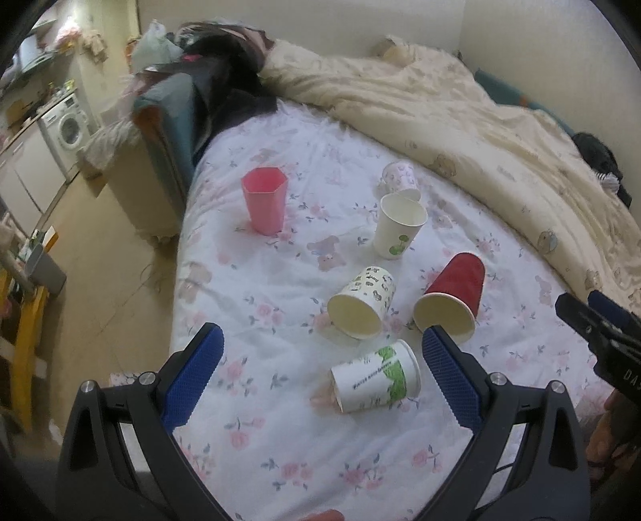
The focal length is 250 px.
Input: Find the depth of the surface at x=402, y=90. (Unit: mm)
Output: 669
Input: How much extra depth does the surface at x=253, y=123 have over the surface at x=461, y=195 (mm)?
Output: 121
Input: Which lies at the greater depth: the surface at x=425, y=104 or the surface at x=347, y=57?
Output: surface at x=347, y=57
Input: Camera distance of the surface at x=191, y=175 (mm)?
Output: 447
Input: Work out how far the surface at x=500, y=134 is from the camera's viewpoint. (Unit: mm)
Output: 546
